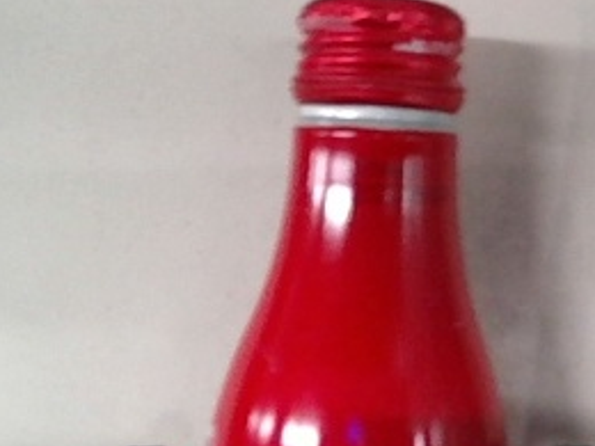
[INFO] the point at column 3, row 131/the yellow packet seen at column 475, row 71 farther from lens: can't see any yellow packet
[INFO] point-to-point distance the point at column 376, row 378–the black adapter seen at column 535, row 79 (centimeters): not in this picture
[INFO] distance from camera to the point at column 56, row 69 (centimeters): 20.1
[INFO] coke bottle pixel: column 360, row 360
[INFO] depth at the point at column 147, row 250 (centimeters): 19.6
